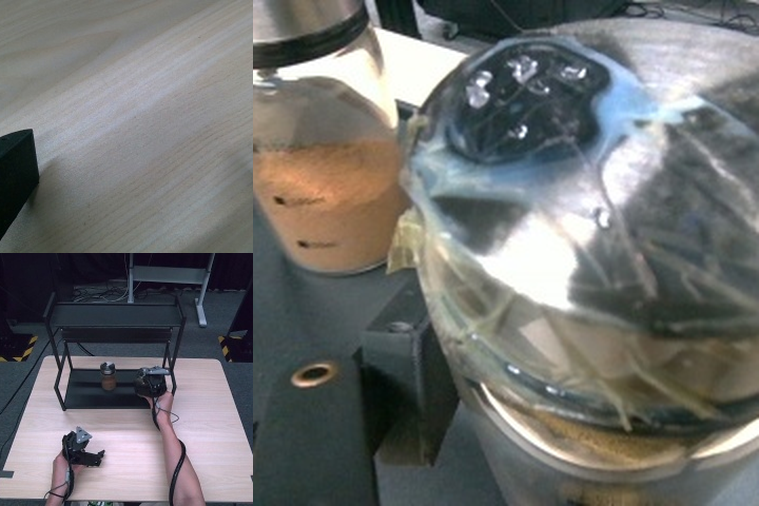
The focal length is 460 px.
Input: Give the depth of the spot at pixel [279, 237] relative to the camera.
Output: Close to 187 mm.
Input: Which of the two, the spot at pixel [260, 385] or the spot at pixel [351, 422], is further from the camera?
Output: That would be the spot at pixel [260, 385].
Input: Straight-line distance, the spot at pixel [306, 385] to the spot at pixel [271, 59]?
Output: ~107 mm
